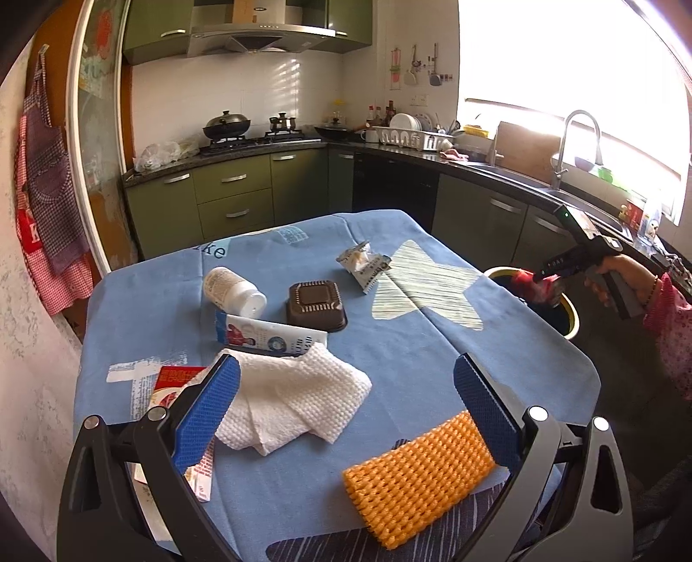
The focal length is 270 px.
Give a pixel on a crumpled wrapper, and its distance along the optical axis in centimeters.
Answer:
(363, 262), 36.7 centimeters

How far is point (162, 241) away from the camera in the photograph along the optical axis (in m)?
1.250

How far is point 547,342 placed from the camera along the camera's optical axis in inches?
10.49

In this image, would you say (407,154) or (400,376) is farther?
(407,154)

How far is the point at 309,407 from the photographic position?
0.195 metres

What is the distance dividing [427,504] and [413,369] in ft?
0.453

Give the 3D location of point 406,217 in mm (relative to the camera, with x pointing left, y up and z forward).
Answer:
(-133, 142, 531)

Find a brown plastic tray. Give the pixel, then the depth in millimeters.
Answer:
(316, 305), 286 millimeters

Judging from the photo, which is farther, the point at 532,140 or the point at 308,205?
the point at 308,205

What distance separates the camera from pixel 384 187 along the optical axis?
1.270m

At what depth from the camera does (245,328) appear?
25.2cm

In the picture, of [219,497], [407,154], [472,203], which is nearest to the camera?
[219,497]

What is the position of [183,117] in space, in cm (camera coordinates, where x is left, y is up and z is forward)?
(109.4, 114.8, 130.9)

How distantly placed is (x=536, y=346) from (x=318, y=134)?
187.7cm

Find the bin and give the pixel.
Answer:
(573,316)

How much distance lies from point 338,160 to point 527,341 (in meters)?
1.512

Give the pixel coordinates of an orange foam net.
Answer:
[415, 471]

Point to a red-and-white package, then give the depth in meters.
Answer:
[173,381], 0.180 meters

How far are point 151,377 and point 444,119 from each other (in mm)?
1778

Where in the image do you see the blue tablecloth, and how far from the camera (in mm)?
(411, 346), 272 mm

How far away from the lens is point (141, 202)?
107.4 cm

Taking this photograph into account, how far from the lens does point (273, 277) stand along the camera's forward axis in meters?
0.373

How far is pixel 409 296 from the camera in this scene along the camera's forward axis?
344 mm
